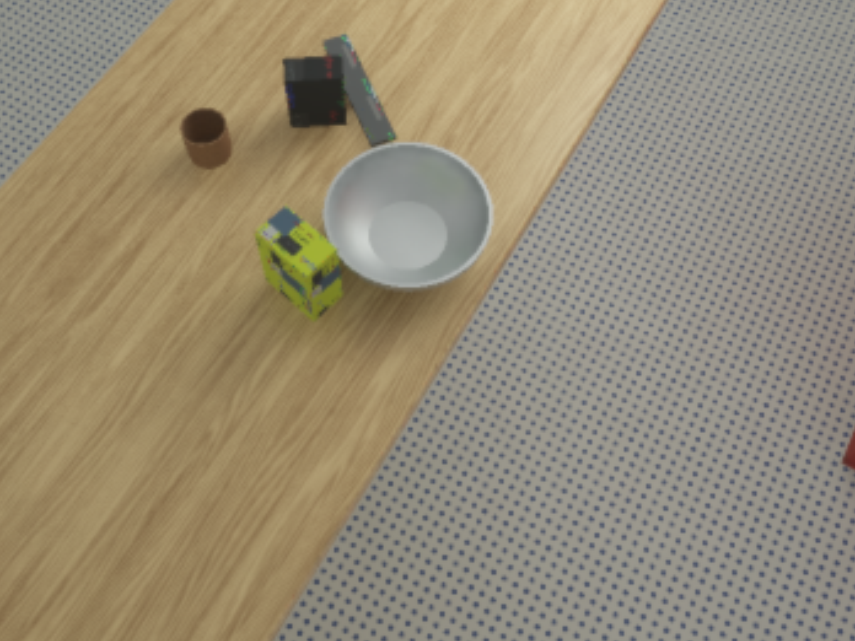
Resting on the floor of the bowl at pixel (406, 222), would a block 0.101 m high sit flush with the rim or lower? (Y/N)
N
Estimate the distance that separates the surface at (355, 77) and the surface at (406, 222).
0.202 m
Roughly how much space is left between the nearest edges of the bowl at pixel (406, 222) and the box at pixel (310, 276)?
0.012 m
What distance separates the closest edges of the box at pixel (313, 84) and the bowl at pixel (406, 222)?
0.074 m
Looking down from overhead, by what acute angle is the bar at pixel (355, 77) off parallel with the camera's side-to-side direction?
67 deg
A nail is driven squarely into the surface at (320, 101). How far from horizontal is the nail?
0 deg
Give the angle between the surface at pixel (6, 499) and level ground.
0 deg
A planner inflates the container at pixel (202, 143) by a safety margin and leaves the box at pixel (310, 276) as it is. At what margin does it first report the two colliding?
0.141 m
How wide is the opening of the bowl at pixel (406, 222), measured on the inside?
0.167 m
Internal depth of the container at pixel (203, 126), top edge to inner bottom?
0.044 m
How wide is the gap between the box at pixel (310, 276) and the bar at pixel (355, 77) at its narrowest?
0.159 m
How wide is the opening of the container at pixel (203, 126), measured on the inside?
0.047 m
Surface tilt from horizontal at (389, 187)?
32 deg
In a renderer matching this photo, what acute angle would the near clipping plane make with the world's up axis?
65 deg
